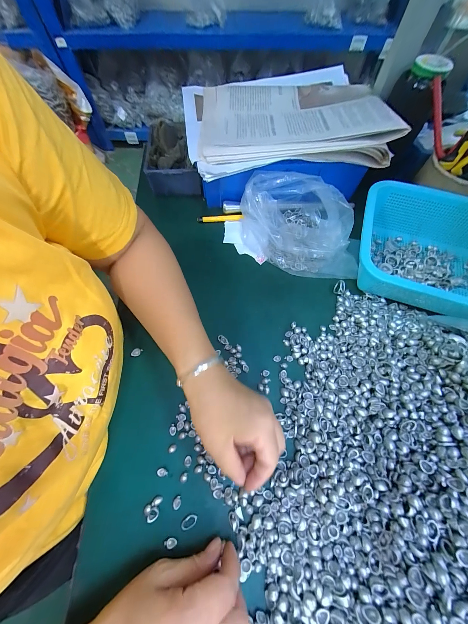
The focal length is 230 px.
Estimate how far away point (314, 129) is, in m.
0.34
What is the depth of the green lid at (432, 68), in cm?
30.7
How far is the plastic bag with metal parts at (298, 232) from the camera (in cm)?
35.2
